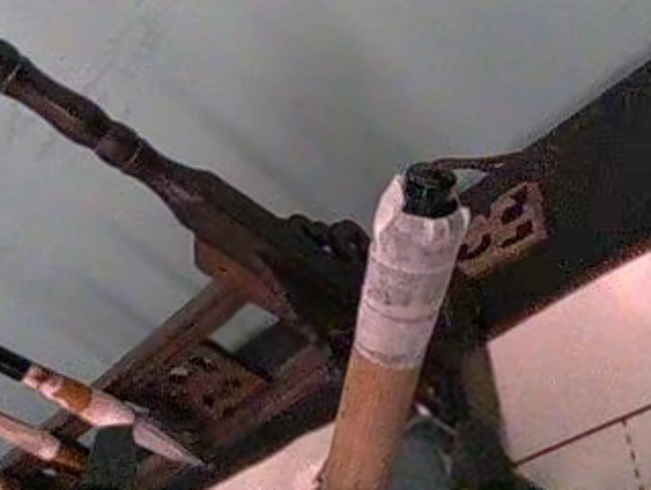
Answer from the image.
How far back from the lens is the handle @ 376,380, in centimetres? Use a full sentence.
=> The camera is separated from the handle @ 376,380 by 14.8 cm.
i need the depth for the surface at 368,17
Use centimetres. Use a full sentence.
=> The surface at 368,17 sits 32.2 cm from the camera.
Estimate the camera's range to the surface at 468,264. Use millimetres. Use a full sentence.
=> The z-distance from the camera to the surface at 468,264 is 342 mm.
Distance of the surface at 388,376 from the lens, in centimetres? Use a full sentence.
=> The surface at 388,376 is at a depth of 14.7 cm.
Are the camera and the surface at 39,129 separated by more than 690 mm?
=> nope
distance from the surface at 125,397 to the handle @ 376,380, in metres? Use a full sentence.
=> The estimated distance from the handle @ 376,380 to the surface at 125,397 is 0.181 m.
